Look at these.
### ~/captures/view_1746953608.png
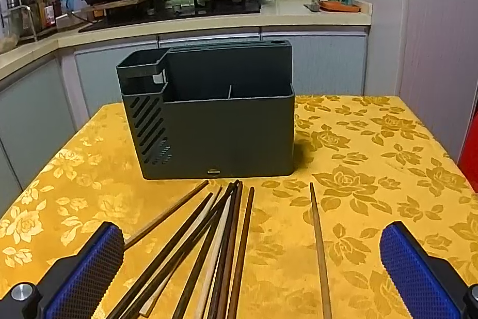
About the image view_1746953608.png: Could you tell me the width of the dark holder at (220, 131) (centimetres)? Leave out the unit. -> 21.0
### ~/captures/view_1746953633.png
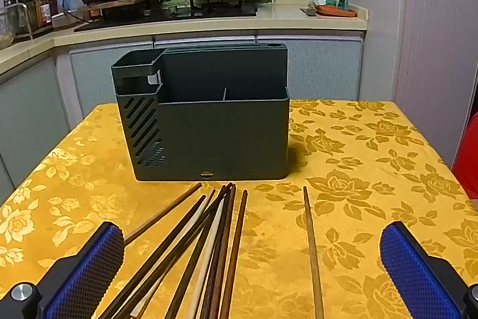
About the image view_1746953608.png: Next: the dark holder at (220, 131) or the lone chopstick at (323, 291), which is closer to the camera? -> lone chopstick
